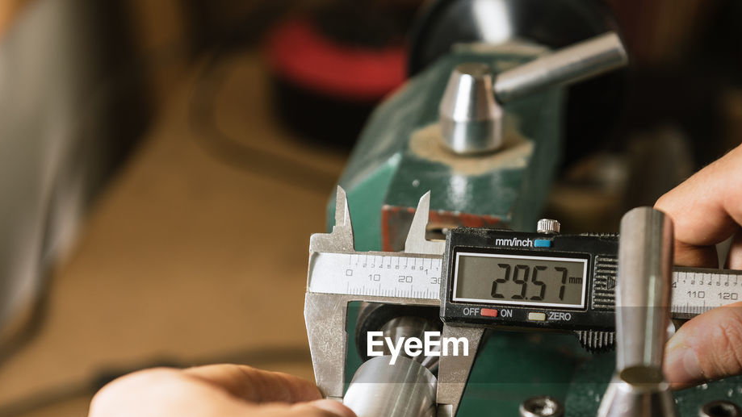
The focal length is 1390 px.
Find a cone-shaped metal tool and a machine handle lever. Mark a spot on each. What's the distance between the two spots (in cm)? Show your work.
Cone-shaped metal tool: pixel (638, 375), depth ≈ 38.1 cm
Machine handle lever: pixel (562, 67), depth ≈ 58.0 cm
Difference across the image ≈ 12.5 cm
Depth difference = 58.0 − 38.1 = 19.9 cm
Distance = √(difference across the image² + depth difference²) = √(12.5² + 19.9²) = 23.5 cm
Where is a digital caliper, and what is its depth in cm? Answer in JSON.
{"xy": [491, 287], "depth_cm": 48.3}
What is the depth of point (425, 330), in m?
0.500
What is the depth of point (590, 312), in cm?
48.3
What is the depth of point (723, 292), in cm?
48.9
